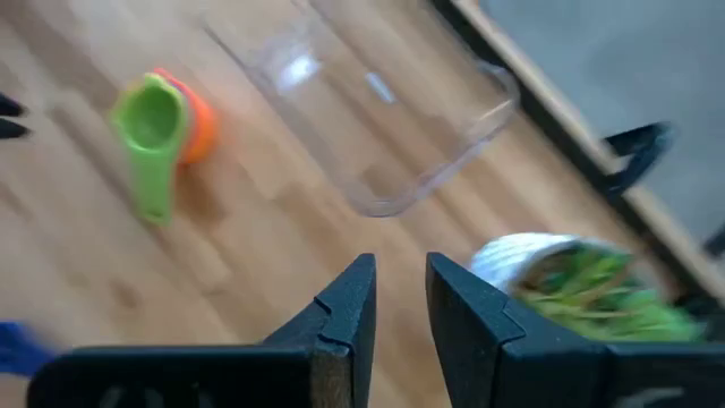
- Distance from camera to the basket at (374, 108): does it exceed 20 centimetres?
- Yes
- Work out whether the spot at pixel (472, 39) or the spot at pixel (702, 61) is the more distant one.
- That's the spot at pixel (702, 61).
- How far is the spot at pixel (497, 53) from where the picture was taken in centimetres?
- 40.1 centimetres or so.
- Check: the spot at pixel (639, 129) nearer than 91 centimetres to camera?
- Yes
- How much distance separates the camera from the spot at pixel (355, 170) in centimetres?
- It's 41.3 centimetres away.
